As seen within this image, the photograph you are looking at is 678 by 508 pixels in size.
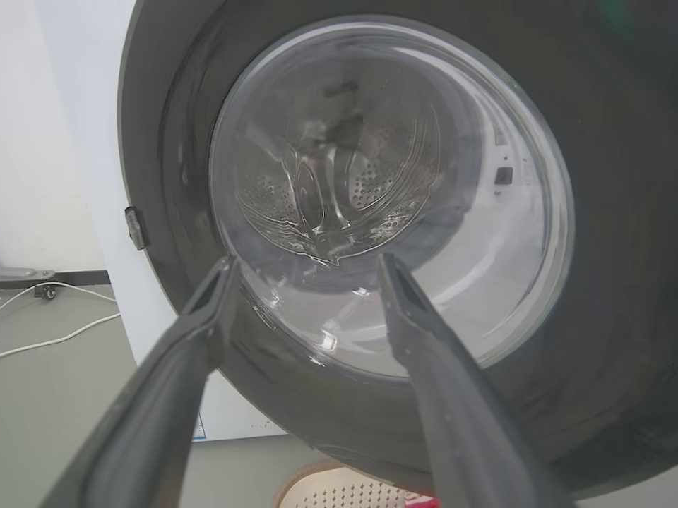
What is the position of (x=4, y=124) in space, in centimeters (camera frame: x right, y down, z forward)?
(-84.1, -32.6, 77.8)

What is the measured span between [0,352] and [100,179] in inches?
31.07

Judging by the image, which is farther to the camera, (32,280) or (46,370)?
(32,280)

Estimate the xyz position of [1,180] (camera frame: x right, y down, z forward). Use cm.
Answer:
(-91.0, -19.6, 84.1)

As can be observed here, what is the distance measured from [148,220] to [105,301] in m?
0.79

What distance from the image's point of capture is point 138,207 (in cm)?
35.1

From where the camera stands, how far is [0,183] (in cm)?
84.2

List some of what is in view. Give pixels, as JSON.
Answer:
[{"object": "door", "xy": [643, 212]}]

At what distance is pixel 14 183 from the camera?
2.790ft

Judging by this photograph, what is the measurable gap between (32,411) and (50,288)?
0.47 m

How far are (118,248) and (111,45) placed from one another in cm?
21.6

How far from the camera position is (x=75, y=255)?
982 millimetres

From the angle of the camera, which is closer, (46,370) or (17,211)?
(46,370)

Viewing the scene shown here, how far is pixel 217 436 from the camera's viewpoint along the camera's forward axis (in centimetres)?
58.4

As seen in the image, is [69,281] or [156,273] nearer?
[156,273]

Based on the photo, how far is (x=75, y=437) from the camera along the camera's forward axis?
60.5 cm

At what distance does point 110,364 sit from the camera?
765mm

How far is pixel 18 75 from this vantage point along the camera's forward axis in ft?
2.41
